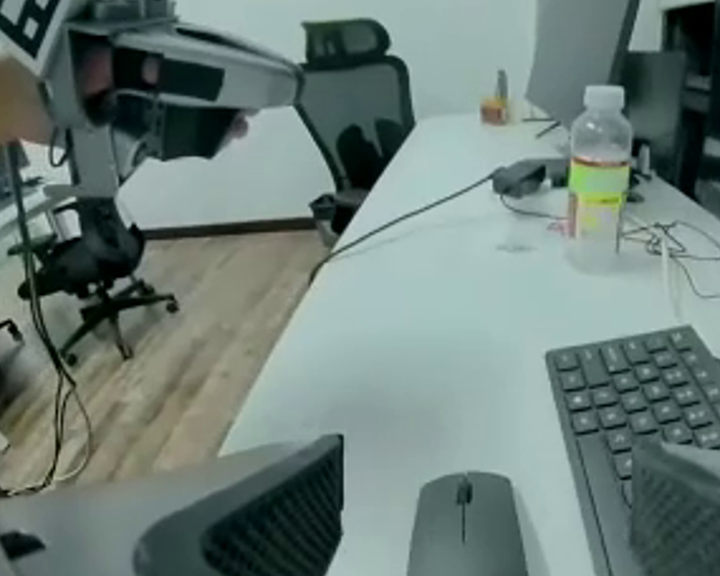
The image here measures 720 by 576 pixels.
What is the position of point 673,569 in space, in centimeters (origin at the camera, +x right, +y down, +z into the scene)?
(5.7, 6.0, 5.1)

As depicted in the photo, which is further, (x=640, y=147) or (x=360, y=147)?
(x=360, y=147)

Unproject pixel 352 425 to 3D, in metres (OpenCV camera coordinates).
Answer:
(-0.009, 0.103, 0.290)

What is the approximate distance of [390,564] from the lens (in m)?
0.195

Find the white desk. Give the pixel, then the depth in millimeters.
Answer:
[402,296], 424 millimeters

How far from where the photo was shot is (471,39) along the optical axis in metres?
1.635

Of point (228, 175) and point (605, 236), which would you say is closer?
point (605, 236)

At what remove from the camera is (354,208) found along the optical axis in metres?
1.034

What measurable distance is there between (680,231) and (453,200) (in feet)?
1.236

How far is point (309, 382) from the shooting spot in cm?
34.3

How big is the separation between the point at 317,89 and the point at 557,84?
85.3cm

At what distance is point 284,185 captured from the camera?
235.1cm

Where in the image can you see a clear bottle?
(597, 178)

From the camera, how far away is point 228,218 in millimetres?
2590

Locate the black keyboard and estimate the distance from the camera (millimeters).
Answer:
(653,395), 209 millimeters

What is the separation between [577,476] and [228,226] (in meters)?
2.680

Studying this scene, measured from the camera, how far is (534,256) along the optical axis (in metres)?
0.434

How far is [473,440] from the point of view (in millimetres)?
250

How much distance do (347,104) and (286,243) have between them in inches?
50.33

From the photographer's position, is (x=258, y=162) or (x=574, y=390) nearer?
(x=574, y=390)
